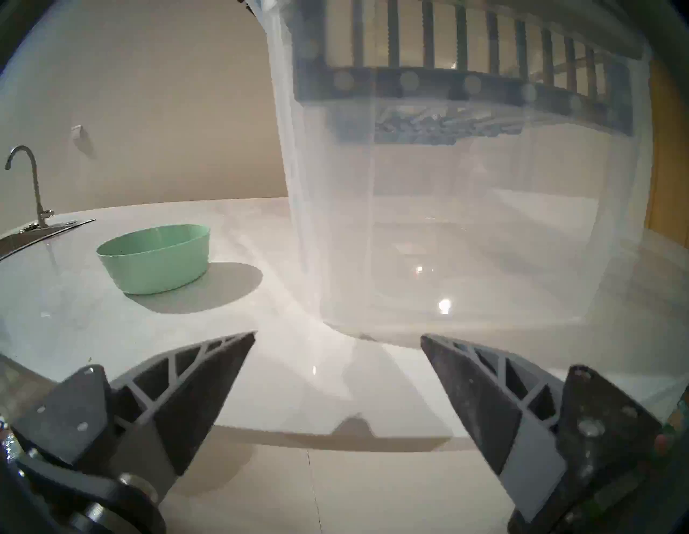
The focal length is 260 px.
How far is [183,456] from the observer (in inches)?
2.45

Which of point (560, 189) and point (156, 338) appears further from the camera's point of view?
point (156, 338)

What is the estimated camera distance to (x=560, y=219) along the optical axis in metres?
0.15

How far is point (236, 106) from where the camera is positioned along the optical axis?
103.5 centimetres

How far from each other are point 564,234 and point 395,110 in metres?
0.14

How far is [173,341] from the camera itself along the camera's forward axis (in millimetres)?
175

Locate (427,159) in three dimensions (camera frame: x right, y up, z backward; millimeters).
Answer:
(47, 57, -137)

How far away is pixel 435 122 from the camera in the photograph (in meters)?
0.13

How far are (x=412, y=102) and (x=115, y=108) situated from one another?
1.57 m

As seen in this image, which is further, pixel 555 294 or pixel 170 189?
pixel 170 189

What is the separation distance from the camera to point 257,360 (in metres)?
0.16

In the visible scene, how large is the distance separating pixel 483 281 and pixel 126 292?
12.35 inches

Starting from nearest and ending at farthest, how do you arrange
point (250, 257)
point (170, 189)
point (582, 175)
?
point (582, 175), point (250, 257), point (170, 189)

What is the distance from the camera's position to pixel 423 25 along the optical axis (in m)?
0.11

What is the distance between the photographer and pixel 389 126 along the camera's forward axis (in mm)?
130

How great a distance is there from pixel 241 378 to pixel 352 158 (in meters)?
0.14

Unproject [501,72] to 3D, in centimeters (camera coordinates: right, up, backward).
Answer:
(8.4, 10.0, -11.6)

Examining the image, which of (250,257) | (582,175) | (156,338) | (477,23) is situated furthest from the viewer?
(250,257)

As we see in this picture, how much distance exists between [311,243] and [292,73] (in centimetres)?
9.2

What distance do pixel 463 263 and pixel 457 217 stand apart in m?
0.03

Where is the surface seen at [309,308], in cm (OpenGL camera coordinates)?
(-2.6, -3.7, -21.8)

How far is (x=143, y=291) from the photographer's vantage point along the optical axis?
229 mm
